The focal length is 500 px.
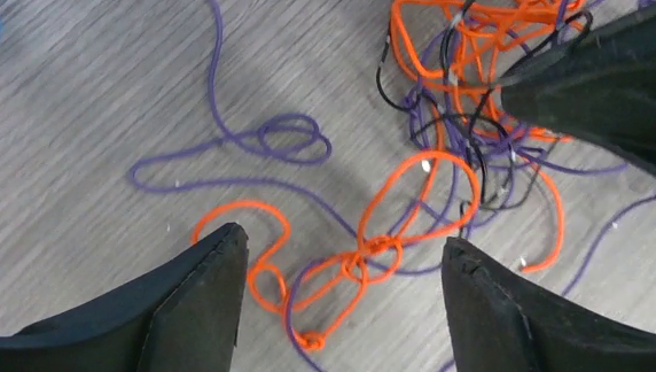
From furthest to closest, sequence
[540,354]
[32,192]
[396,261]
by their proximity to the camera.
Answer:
[396,261]
[32,192]
[540,354]

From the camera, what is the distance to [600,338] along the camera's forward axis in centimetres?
6.7

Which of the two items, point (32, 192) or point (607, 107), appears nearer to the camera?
point (607, 107)

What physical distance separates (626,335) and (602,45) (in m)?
0.06

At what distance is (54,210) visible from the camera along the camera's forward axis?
174 millimetres

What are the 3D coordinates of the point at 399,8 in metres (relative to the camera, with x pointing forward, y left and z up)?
(0.193, -0.028, 0.070)

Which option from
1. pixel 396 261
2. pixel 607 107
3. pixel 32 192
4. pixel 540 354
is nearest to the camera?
pixel 540 354

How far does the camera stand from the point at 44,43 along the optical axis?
0.17 meters

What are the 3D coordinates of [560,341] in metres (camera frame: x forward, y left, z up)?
(0.066, -0.032, -0.021)

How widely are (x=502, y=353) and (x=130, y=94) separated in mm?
148

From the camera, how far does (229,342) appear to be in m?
0.13

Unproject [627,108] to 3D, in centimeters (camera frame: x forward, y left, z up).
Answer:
(10.7, -6.7, 1.7)

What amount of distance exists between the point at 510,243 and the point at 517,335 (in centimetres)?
13.7

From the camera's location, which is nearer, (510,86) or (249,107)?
(510,86)

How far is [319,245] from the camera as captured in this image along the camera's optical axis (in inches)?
7.60

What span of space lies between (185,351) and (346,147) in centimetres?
11.2

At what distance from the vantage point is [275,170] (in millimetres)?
188

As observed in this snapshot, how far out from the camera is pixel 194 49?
0.18 meters

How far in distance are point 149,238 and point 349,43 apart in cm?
10.4

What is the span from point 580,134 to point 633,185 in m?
0.12

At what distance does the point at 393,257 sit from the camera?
0.20 meters

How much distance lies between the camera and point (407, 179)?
198 millimetres

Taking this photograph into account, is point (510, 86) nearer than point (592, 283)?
Yes
